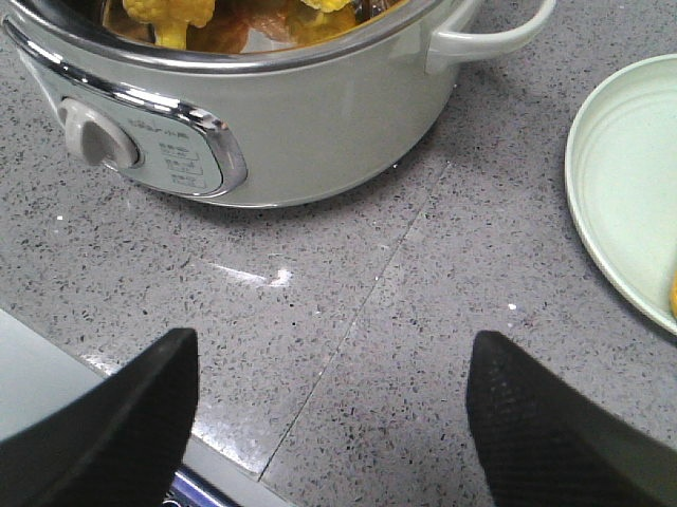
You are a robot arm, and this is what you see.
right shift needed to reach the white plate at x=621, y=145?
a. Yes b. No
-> a. Yes
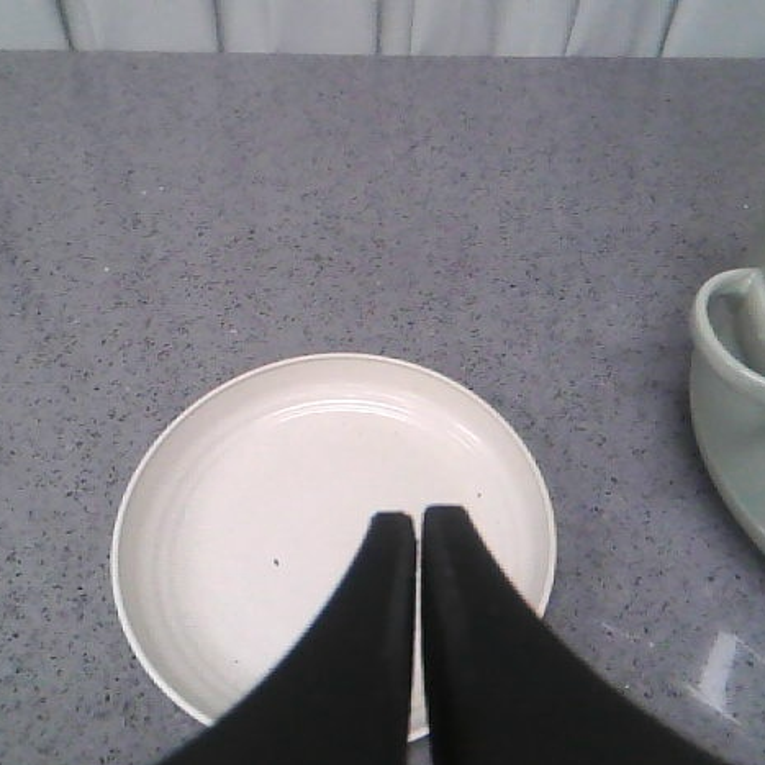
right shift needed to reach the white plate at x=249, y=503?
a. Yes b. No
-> b. No
